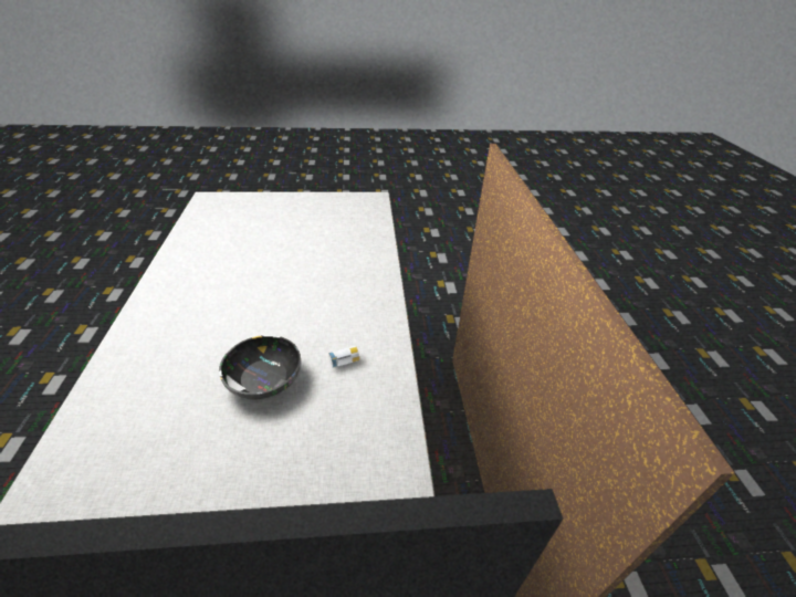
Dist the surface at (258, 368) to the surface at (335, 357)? 6.5 inches
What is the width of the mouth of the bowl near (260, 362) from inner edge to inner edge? 5.9 inches
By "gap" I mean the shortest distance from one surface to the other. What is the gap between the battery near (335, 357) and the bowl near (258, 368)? 2.4 inches
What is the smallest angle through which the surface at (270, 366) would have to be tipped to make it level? 0 degrees
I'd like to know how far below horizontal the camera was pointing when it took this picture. 39 degrees
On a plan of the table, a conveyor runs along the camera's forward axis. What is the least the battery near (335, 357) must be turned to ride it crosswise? 23 degrees
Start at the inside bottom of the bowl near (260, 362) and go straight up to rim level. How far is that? 1.6 inches
